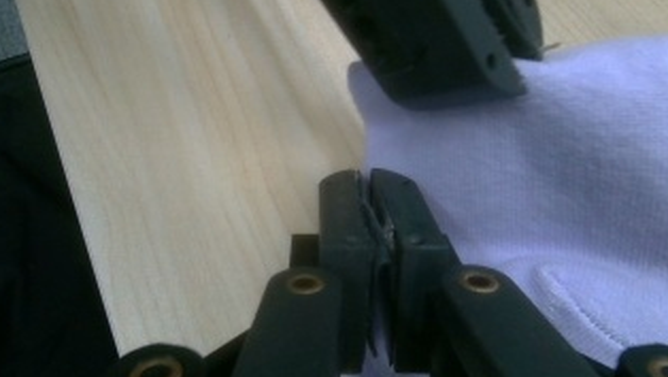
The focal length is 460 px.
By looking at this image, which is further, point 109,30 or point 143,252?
point 109,30

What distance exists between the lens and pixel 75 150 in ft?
0.424

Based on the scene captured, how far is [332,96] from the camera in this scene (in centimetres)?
13.3

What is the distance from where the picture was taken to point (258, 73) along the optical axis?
0.448 feet

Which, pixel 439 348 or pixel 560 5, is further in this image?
pixel 560 5

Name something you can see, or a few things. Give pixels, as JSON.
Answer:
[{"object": "cloth", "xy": [613, 186]}]

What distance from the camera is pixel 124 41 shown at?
14.2 centimetres

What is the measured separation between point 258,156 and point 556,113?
7.4 cm

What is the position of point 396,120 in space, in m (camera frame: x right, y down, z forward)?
(0.013, -0.014, 0.096)

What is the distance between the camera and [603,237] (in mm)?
97

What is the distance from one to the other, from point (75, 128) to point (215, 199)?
49mm

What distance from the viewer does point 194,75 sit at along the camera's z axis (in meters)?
0.137

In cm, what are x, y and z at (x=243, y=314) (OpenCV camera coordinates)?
(-2.2, 3.1, 11.3)

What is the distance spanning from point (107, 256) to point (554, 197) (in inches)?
4.25

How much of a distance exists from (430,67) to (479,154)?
0.024 m

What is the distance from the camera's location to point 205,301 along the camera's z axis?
0.375ft

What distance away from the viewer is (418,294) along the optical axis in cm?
6.6

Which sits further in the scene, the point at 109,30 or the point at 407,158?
the point at 109,30
